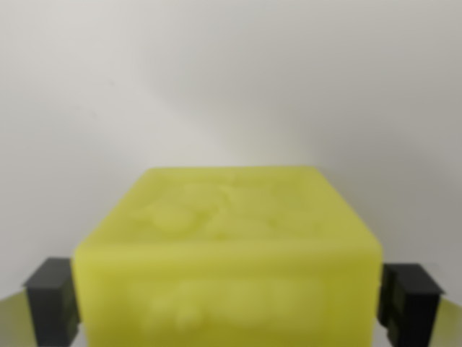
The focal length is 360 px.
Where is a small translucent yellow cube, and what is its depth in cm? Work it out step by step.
Position in the image: (211, 256)
Endpoints: (75, 256), (380, 256)
Size in the image = 380 - 75 = 305 px
Actual size ~ 5.5 cm
Depth = focal length * actual size / size in the image = 360 * 5.5 / 305 = 6.5 cm
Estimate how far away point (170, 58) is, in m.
0.105
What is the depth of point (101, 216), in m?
0.119
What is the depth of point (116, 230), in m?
0.073
